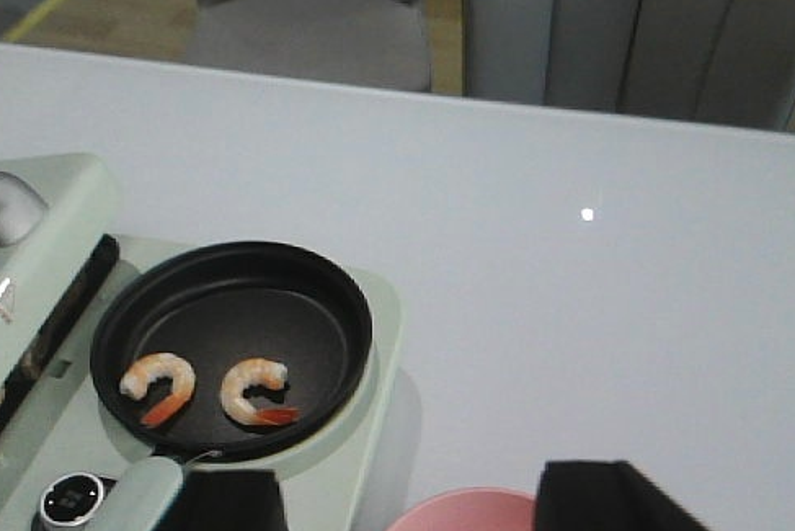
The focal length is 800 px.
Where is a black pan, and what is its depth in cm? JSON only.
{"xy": [222, 304], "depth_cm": 52.5}
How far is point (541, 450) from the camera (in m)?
0.511
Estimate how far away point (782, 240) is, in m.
0.650
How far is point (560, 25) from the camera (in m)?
1.180
